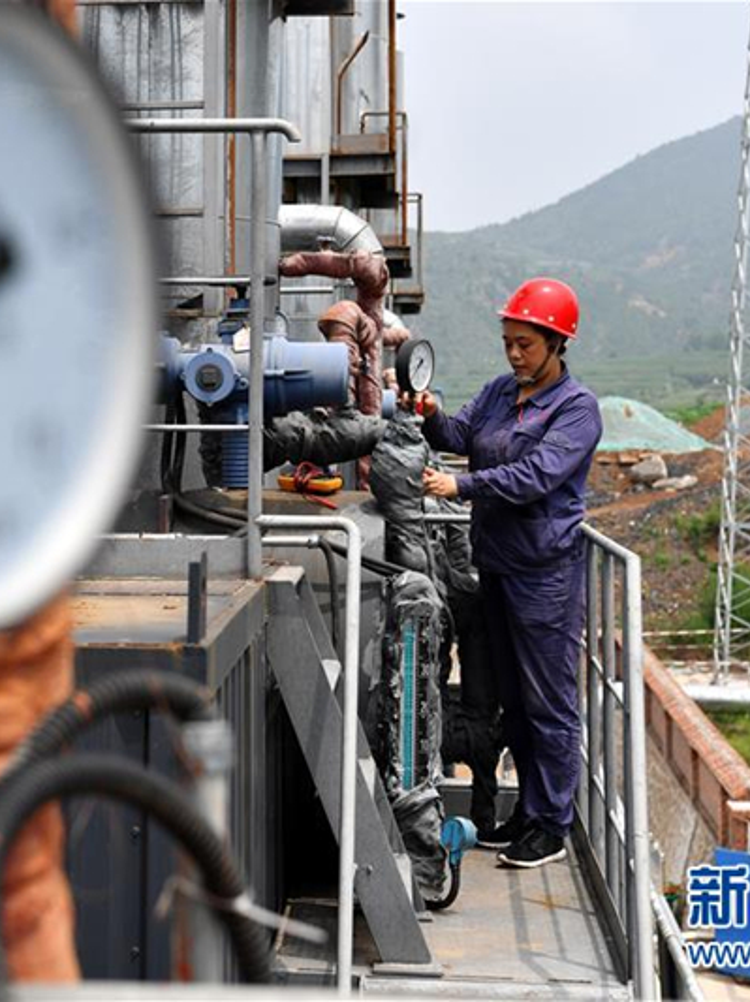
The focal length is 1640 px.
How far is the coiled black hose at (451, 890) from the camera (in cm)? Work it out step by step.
Edges: (459, 866), (428, 910)
True span ≈ 19.4 cm
Span in the image = sqrt((459 - 428)^2 + (910 - 866)^2) = 54 px
Depth = focal length * true span / span in the image = 1640 * 19.4 / 54 = 589.2 cm
